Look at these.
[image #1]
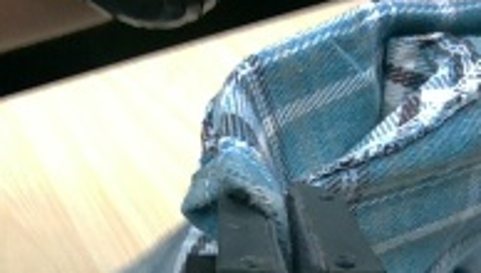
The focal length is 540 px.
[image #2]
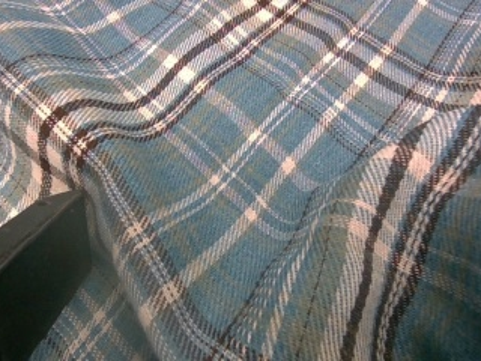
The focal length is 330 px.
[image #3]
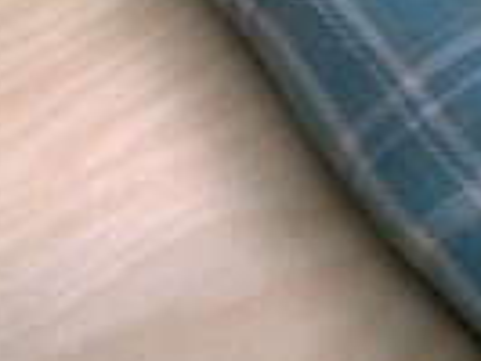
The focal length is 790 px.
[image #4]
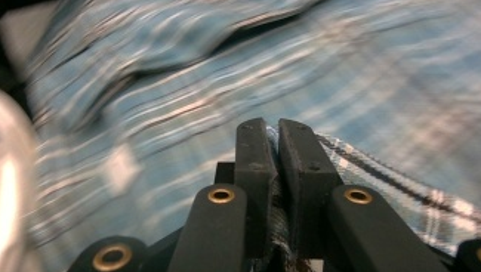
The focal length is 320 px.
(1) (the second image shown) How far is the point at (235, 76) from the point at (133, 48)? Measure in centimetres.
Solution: Approximately 4.3 centimeters
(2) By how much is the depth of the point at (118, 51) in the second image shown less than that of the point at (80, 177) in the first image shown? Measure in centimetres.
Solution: 25.0 centimeters
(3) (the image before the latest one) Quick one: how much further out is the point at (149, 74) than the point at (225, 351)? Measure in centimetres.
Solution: Approximately 3.5 centimeters
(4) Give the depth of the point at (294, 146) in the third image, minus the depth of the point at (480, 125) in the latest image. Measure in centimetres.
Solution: -4.2 centimeters
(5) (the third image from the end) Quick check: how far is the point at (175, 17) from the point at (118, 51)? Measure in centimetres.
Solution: Approximately 2.8 centimeters
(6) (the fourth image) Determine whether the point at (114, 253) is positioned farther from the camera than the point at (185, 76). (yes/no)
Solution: No
